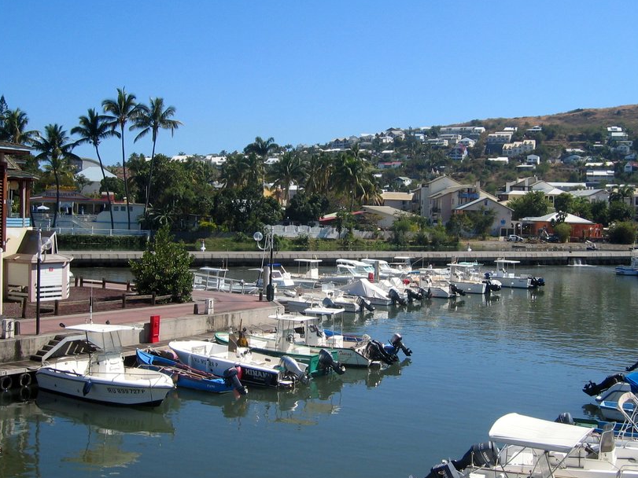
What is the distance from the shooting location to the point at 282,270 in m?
61.0

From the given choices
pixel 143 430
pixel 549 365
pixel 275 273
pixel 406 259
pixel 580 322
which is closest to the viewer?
pixel 143 430

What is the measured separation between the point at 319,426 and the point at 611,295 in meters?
48.9

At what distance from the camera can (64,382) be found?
2550 cm

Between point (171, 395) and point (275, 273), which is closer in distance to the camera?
point (171, 395)

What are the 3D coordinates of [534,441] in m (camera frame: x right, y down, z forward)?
(4.66, 4.38, 15.77)

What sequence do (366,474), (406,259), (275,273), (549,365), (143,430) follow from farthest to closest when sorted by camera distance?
(406,259) → (275,273) → (549,365) → (143,430) → (366,474)

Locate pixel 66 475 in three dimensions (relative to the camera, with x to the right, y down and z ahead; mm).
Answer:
(-6597, 6185, 19479)

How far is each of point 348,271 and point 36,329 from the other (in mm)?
38966

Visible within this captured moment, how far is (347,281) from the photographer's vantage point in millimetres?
60819

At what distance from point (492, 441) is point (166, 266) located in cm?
2423

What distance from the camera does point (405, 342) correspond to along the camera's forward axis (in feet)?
132

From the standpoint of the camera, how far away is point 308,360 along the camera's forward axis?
30827mm

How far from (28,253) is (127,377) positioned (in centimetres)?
1585

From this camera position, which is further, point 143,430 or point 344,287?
point 344,287

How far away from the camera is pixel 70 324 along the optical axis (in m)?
30.5

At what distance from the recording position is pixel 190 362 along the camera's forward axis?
94.1ft

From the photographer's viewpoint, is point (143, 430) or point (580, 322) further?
point (580, 322)

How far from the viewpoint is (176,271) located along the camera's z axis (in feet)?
125

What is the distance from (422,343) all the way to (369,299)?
1403 cm

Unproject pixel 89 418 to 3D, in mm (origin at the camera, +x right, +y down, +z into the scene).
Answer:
(-7475, 5859, 24247)

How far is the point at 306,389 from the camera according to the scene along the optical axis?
2901 cm

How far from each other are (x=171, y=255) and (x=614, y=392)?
22.5 metres
